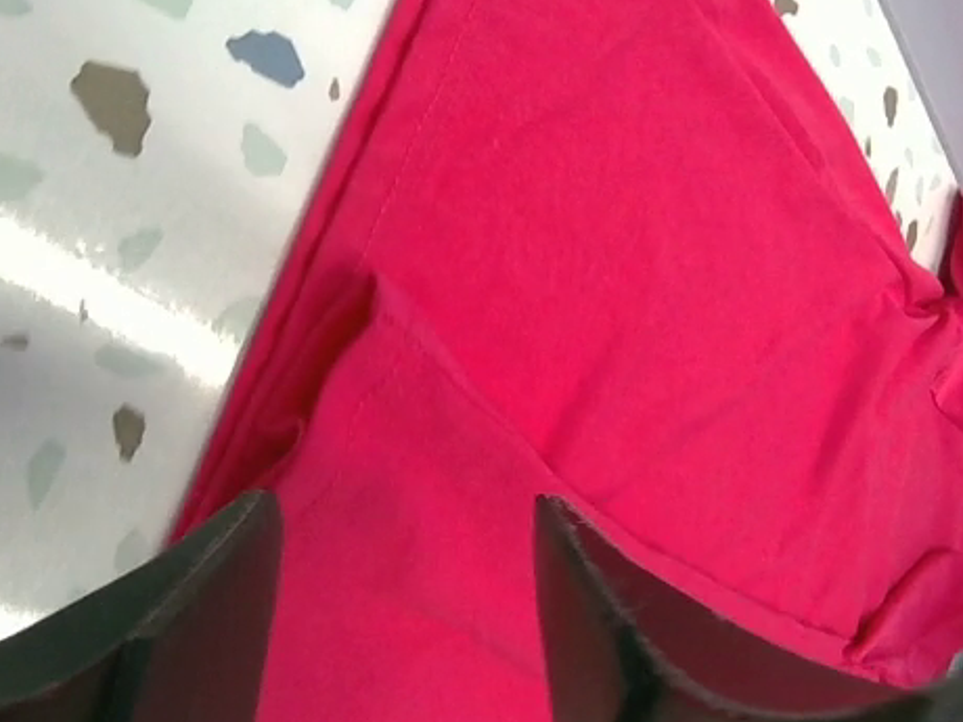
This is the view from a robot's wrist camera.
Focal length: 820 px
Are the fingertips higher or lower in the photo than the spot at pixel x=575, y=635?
higher
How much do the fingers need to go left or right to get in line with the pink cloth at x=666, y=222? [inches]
right by 3.4 inches
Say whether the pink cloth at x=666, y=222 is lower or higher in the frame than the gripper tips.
higher
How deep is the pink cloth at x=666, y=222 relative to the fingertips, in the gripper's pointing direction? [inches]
6.1 inches
